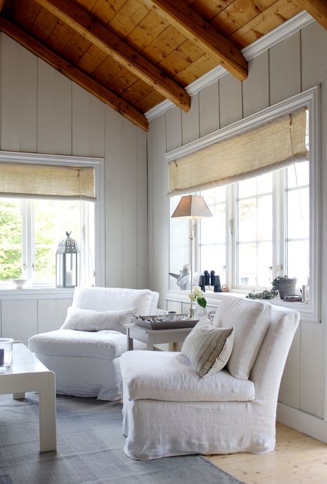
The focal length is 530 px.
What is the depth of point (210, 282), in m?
4.496
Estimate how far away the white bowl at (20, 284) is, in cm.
515.2
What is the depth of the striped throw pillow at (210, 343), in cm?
298.0
